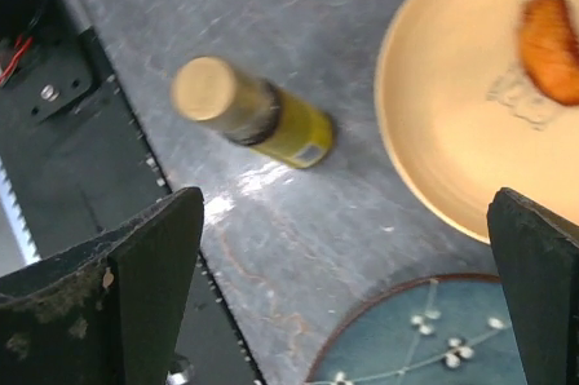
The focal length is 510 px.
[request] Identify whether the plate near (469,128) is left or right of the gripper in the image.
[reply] Right.
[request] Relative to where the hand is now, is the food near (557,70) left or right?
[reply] Right.
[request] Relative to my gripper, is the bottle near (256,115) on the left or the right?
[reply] Left.
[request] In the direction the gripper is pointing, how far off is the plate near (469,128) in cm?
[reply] 13.3 cm.
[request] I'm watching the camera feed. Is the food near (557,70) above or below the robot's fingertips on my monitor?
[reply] Above.
